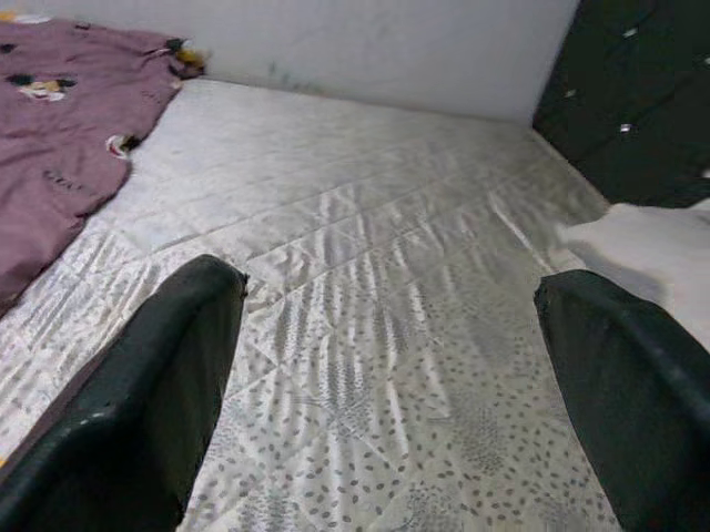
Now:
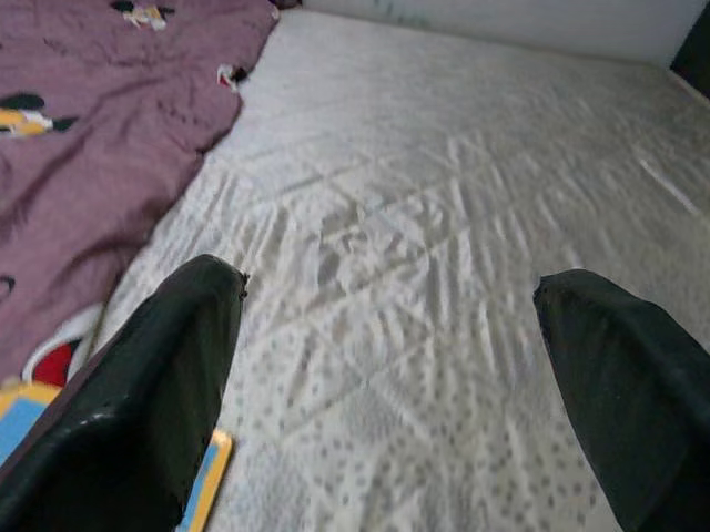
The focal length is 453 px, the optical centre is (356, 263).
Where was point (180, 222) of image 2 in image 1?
[53, 282]
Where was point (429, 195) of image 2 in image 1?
[295, 246]
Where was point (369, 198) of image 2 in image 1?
[239, 251]
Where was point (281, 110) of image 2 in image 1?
[168, 174]
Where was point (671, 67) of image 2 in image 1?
[532, 124]
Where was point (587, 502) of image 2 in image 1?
[385, 497]
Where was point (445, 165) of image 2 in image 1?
[314, 218]
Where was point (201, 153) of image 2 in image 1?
[82, 217]
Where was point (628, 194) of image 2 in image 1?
[475, 236]
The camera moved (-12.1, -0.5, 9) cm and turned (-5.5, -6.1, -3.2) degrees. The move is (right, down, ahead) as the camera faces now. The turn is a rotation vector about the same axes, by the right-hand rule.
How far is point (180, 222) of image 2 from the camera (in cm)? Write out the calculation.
Same point in image 1: (53, 282)
Lens distortion: small
With the camera's turn undone = (53, 282) rotated by (5.5, 6.1, 3.2) degrees = (118, 224)
Shift in x = 118 - 180 = -62 px
Pixels from centre = 118 - 356 = -238 px
Depth = (focal length * move right - pixels from centre * move ahead) / shift = (453 * (-12.1) - (-238) * 9) / (-62) = (-5481.3 - (-2142)) / (-62) = -3339.3 / (-62) = 53.9 cm
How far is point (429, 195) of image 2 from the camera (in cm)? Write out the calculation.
Same point in image 1: (295, 246)
Lens distortion: small
With the camera's turn undone = (295, 246) rotated by (5.5, 6.1, 3.2) degrees = (346, 200)
Shift in x = 346 - 429 = -83 px
Pixels from centre = 346 - 356 = -10 px
Depth = (focal length * move right - pixels from centre * move ahead) / shift = (453 * (-12.1) - (-10) * 9) / (-83) = (-5481.3 - (-90)) / (-83) = -5391.3 / (-83) = 65.0 cm
